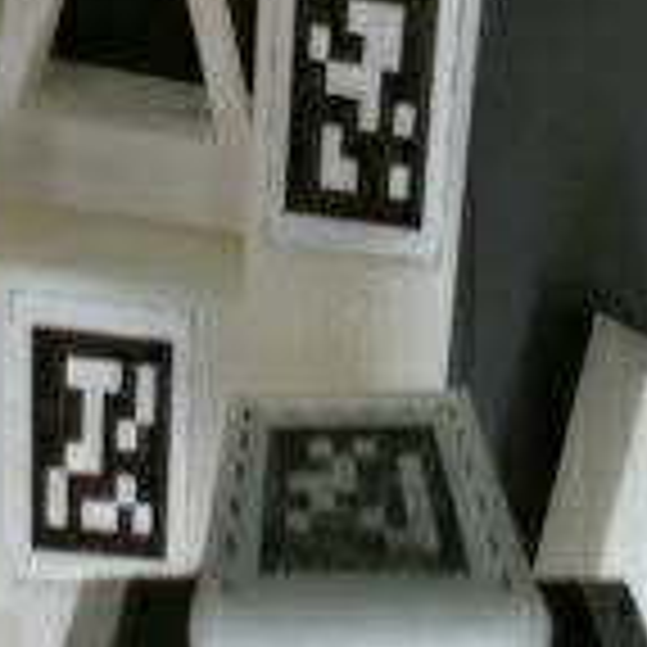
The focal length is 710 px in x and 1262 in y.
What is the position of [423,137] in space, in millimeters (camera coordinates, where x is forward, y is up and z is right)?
(98, 14, 14)

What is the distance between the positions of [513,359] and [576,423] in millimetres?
21

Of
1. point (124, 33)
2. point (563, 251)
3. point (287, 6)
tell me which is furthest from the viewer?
point (563, 251)

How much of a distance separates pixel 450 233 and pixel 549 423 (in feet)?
0.43

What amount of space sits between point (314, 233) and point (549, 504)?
0.15 meters

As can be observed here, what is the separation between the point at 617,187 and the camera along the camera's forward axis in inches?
8.22

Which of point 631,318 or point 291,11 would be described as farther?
point 631,318

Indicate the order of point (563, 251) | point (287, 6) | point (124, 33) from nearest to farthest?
point (287, 6) → point (124, 33) → point (563, 251)

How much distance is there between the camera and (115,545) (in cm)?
10.6

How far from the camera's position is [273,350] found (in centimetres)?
10.2

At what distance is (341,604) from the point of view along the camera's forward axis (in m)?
0.06

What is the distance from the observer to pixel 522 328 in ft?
0.70

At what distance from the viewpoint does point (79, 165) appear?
0.341 feet

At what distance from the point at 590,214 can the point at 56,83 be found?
154mm

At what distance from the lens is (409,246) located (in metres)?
0.10

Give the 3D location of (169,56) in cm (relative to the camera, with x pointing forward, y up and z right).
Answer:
(19.2, 4.1, -4.2)

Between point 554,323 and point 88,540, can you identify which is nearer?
point 88,540

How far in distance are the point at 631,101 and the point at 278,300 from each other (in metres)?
0.14

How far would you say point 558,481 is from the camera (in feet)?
0.72

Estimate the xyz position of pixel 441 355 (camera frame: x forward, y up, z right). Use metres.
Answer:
(0.104, -0.003, 0.017)

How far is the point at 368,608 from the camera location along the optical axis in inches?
2.42

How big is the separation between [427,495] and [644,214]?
0.17 metres

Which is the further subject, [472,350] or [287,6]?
[472,350]
